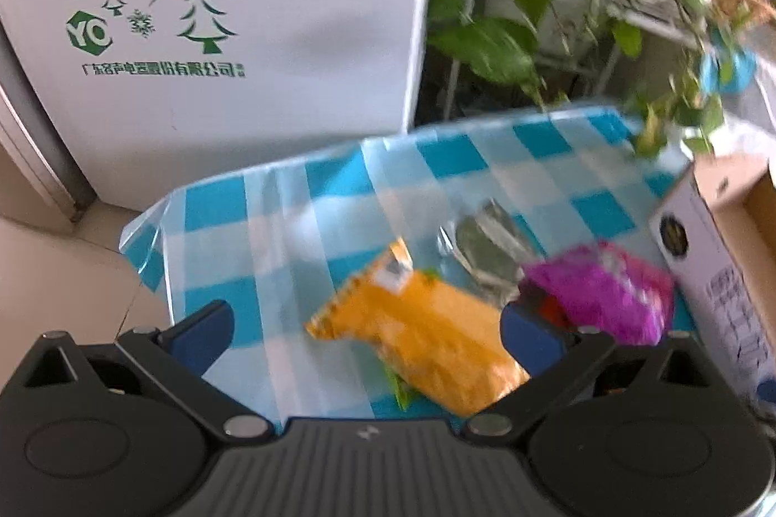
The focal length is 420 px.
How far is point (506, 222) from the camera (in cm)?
29.6
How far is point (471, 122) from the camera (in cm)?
41.6
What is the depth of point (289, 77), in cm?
36.1
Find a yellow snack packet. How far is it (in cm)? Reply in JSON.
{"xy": [429, 331], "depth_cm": 21.1}
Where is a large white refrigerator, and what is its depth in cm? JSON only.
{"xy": [204, 4], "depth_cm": 30.7}
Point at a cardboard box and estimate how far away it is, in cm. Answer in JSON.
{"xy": [717, 227], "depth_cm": 23.5}
